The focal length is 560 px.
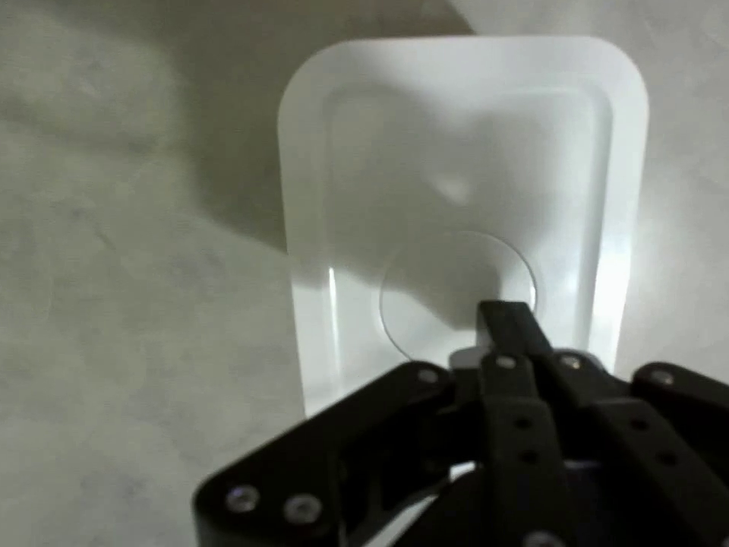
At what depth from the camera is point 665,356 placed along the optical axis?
1.165 ft

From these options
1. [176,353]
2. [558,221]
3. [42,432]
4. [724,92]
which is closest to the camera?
[558,221]

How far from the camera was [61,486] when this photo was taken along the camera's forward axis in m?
0.430

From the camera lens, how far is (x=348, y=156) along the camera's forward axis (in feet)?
0.585

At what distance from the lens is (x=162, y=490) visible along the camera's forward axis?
425mm

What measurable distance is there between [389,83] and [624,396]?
112mm

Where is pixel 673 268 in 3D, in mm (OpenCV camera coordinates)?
(192, -3, 332)

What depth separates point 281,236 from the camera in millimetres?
344

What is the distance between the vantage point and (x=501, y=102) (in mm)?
168

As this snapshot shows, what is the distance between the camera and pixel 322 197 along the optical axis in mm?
180

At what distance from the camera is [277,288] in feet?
1.171

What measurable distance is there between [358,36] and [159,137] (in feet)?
0.413

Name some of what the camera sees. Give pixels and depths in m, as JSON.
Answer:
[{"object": "white lid", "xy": [454, 162], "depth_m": 0.176}]

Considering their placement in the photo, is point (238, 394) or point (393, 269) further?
point (238, 394)

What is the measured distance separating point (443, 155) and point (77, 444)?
0.366 meters

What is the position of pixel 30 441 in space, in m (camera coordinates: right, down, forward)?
(-0.235, 0.119, 0.416)

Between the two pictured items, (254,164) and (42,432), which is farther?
(42,432)

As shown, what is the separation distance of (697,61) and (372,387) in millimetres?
285
